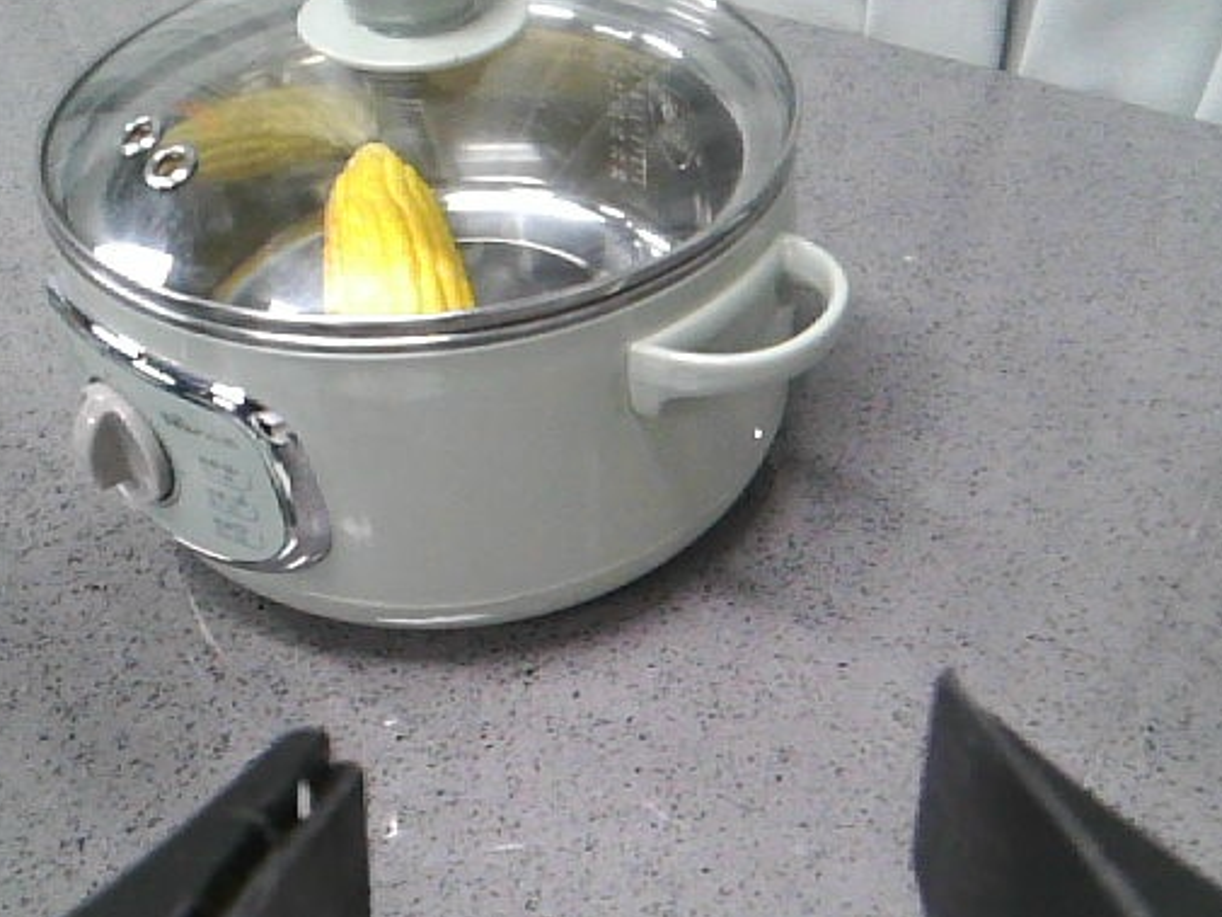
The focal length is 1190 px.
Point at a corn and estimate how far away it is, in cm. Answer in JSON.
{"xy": [390, 252], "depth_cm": 40.5}
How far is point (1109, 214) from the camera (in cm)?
58.0
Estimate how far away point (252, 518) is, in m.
0.343
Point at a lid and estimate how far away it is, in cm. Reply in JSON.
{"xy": [228, 146], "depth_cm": 40.5}
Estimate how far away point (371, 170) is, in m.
0.450
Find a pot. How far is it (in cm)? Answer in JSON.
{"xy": [492, 460], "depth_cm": 33.1}
